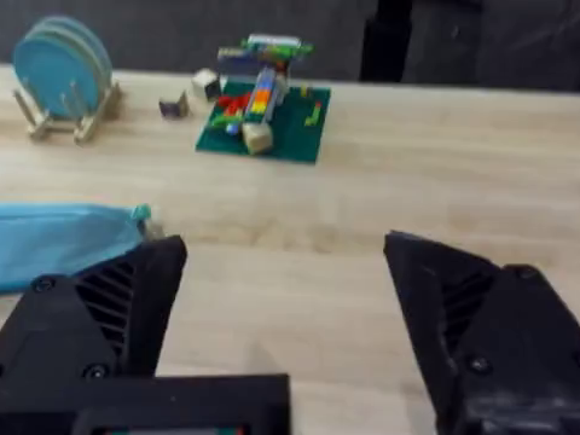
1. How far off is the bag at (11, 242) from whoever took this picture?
approx. 41.3 cm
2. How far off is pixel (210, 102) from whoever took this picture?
approx. 64.4 cm
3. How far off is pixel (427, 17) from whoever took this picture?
approx. 248.1 cm
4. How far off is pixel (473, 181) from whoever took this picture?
approx. 53.9 cm
